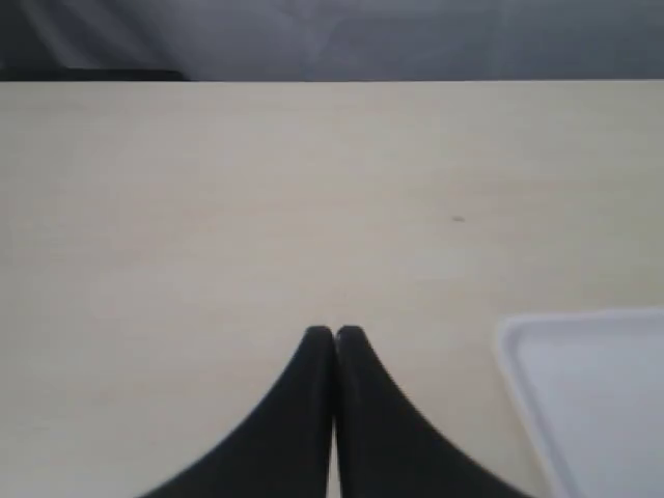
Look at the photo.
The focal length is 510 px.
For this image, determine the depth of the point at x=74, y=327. ~13.5 inches.
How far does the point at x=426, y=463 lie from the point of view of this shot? ~2.6 inches.
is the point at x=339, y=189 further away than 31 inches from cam Nope.
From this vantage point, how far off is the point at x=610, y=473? ~11.9 inches.
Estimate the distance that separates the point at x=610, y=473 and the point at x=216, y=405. ~9.4 inches.
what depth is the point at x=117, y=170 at ~17.4 inches.
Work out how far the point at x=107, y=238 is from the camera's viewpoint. ~15.5 inches.
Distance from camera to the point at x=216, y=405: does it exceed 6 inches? Yep.
